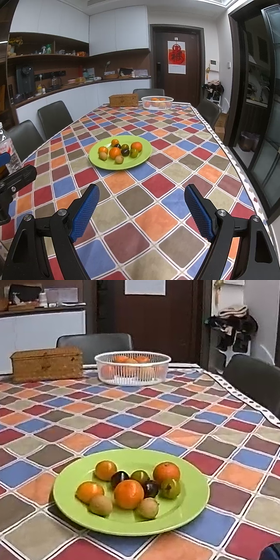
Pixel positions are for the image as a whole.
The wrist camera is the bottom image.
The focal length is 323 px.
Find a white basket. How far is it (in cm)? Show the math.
Pixel: (132, 368)
Opposite edges: (97, 368), (168, 368)
Apparent size = 168 − 97 = 71 px
True size ≈ 23.7 cm
Depth = focal length × true size / apparent size = 323 × 23.7 / 71 = 107.8 cm
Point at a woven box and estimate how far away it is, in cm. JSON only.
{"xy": [47, 364], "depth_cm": 107.4}
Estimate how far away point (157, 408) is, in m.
0.818
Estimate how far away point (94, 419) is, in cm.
74.6
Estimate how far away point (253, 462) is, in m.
0.560
